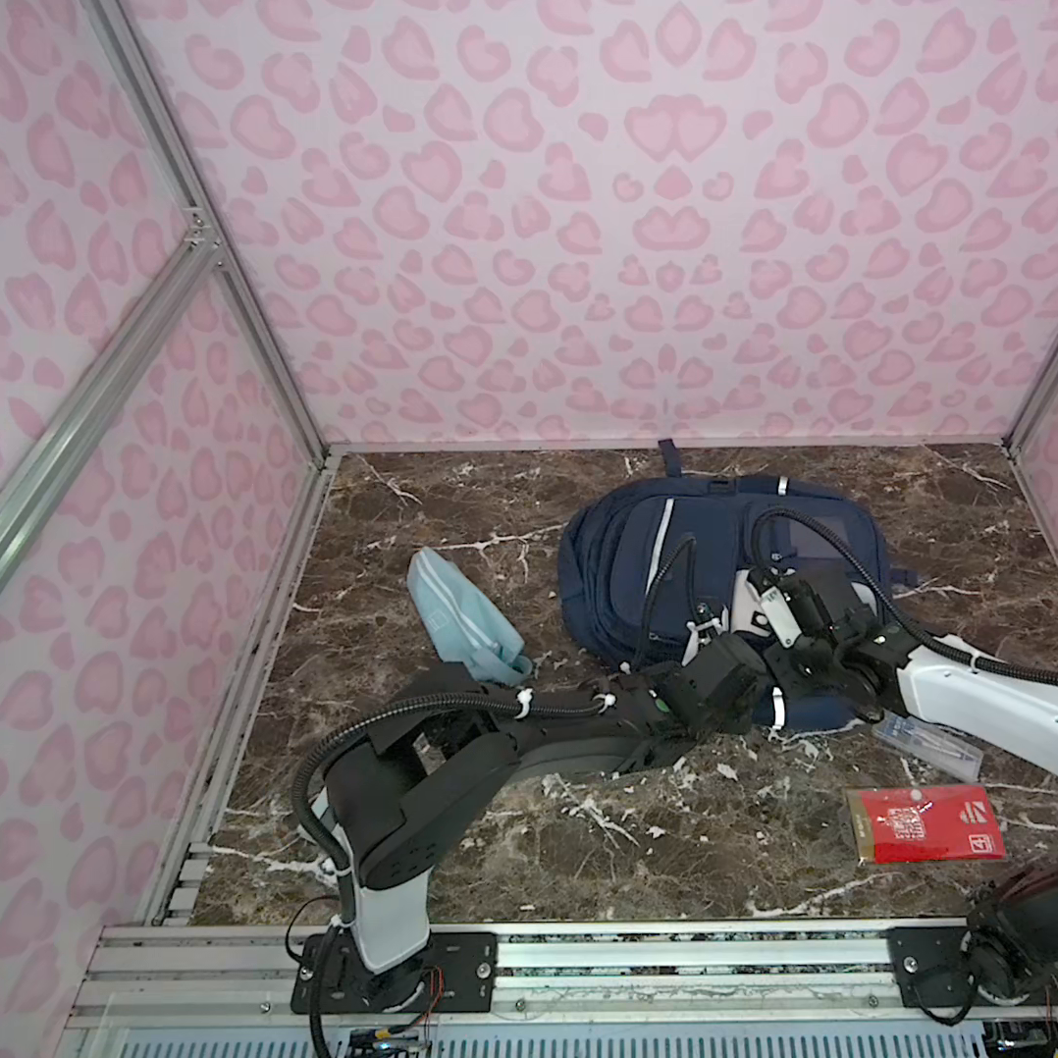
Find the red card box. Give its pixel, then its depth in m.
(891, 826), 0.835 m
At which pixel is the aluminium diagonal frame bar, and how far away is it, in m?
(196, 248), 0.913 m
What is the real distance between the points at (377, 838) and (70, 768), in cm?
50.5
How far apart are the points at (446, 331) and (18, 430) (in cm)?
54.1
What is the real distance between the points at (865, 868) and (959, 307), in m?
0.770
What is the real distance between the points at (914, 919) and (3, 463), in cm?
100.7
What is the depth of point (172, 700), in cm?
90.2
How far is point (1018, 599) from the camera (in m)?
1.037
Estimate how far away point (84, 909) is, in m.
0.759
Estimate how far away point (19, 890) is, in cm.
68.2
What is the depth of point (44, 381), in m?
0.715
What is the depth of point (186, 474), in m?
0.942
